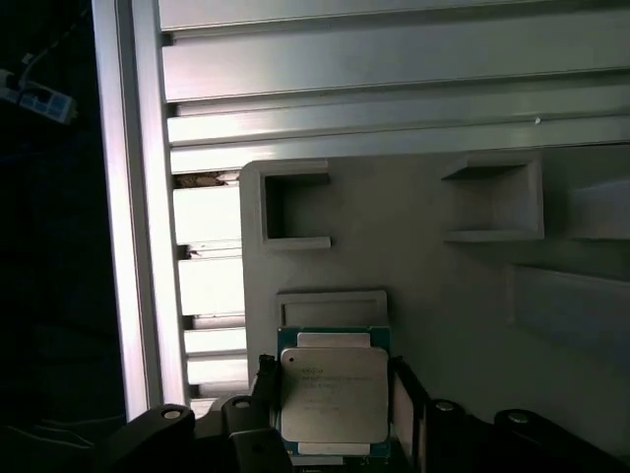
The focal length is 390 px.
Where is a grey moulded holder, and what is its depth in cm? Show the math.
Pixel: (493, 191)
Edges: (447, 199), (542, 195)
Size in the image = √((542 - 447)² + (199 - 195)²) = 95 px
True size ≈ 4.8 cm
Distance = focal length · true size / size in the image = 390 · 4.8 / 95 = 19.7 cm
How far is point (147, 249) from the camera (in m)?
0.22
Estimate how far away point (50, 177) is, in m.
1.05
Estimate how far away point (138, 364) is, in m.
0.22
